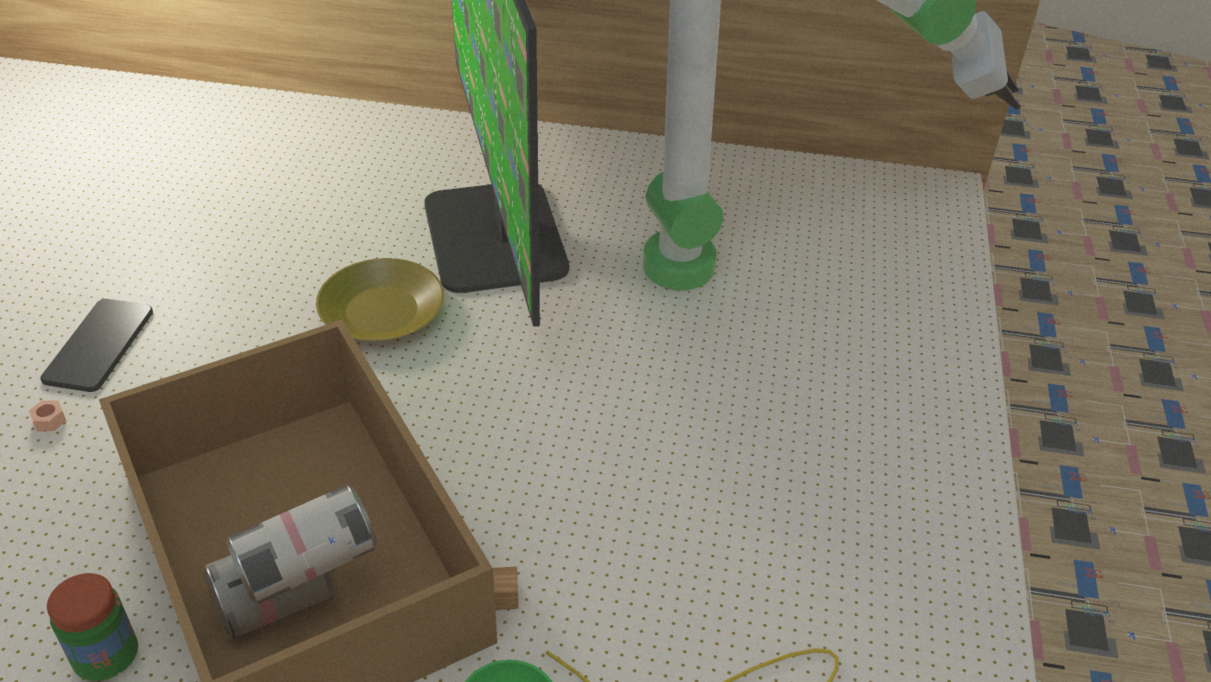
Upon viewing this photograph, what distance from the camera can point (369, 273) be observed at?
1528 mm

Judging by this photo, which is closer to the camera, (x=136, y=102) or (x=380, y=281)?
(x=380, y=281)

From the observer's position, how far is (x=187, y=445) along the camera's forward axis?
1291mm

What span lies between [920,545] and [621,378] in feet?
1.297

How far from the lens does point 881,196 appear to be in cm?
171.1

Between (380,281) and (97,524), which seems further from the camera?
(380,281)

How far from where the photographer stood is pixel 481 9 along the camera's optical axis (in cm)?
138.3

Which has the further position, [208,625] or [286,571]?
[208,625]

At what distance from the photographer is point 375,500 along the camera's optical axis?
1.269m

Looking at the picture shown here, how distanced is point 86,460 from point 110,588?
280 mm

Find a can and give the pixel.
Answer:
(302, 543)

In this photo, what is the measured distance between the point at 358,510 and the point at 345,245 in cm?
59.7

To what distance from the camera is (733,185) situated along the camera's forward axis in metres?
1.719

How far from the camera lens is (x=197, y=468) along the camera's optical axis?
50.96 inches

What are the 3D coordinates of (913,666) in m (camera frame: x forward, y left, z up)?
(1.142, -0.296, -0.314)

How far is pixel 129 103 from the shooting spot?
183.4 cm

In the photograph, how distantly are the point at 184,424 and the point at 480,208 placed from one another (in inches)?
21.27

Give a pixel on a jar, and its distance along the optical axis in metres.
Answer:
(92, 627), 1.052 metres

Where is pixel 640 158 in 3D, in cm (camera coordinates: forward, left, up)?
(176.3, -5.2, 27.1)
